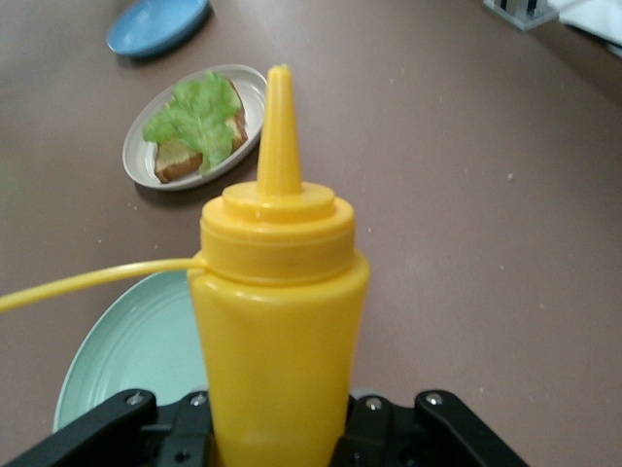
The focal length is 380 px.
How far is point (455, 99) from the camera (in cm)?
37.7
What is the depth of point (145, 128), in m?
0.448
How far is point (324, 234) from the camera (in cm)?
7.7
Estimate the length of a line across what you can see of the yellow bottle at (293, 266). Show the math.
Actual size ~ 3.9 cm
Edge pixels: (206, 266), (367, 266)
Size in pixels = 367 - 206 = 161 px
